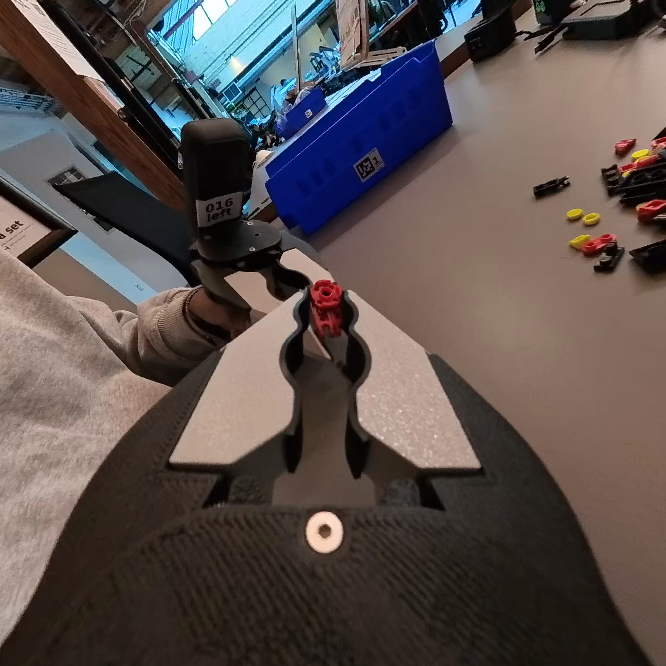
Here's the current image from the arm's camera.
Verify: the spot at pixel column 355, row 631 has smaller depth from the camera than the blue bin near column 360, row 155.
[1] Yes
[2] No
1
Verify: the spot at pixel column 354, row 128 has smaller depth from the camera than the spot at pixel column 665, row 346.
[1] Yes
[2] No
2
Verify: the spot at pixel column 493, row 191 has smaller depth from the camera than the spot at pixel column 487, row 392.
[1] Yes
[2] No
2
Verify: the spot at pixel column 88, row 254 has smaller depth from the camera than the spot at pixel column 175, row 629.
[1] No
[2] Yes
1
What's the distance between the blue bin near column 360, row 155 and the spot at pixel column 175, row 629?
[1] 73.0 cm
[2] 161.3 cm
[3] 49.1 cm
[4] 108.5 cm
3
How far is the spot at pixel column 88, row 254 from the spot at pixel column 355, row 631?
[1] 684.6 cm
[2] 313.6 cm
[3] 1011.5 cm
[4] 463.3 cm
4
